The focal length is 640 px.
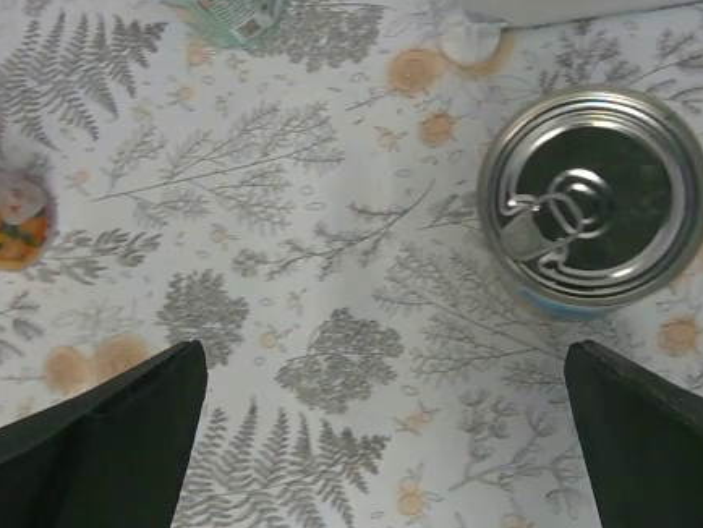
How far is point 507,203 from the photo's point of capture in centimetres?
24.1

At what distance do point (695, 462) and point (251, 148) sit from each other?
343 mm

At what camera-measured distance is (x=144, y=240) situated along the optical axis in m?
0.405

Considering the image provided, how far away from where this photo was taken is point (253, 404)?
14.63 inches

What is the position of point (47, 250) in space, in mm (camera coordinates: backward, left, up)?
(-423, 197, 9)

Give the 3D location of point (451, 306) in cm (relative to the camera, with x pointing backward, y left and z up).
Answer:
(-35.0, -5.5, -2.4)

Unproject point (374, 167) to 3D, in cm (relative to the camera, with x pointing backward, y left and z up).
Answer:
(-37.3, -1.4, 5.6)

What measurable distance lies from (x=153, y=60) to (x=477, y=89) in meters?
0.212

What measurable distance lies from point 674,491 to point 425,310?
0.263 meters

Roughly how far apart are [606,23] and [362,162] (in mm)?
159

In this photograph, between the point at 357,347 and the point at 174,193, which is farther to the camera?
the point at 174,193

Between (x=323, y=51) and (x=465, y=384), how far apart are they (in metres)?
0.217

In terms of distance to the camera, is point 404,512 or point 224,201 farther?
point 224,201

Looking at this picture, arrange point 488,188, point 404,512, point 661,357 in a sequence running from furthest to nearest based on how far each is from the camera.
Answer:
point 404,512, point 661,357, point 488,188

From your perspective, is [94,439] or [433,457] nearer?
[94,439]

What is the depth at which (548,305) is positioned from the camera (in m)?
0.257

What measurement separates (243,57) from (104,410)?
34.1cm

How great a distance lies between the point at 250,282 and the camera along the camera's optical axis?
0.383m

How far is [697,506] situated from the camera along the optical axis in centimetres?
8.3

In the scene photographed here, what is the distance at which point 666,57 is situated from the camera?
33.8 cm

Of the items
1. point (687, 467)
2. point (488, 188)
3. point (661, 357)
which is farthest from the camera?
point (661, 357)

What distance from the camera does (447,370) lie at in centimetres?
34.5

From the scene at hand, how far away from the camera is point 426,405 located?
1.134ft
